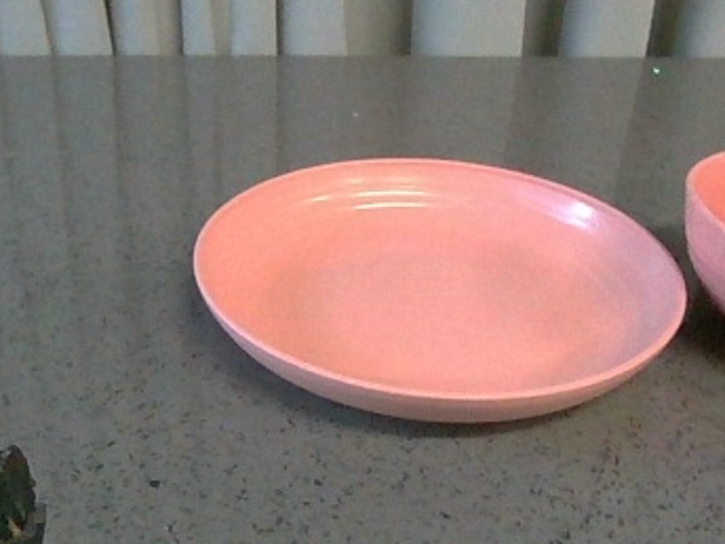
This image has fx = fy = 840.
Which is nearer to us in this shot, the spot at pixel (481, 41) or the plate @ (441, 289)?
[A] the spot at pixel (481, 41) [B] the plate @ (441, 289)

B

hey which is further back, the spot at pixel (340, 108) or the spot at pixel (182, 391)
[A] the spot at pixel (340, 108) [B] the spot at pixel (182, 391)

A

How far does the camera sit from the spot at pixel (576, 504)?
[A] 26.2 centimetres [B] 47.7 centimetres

A

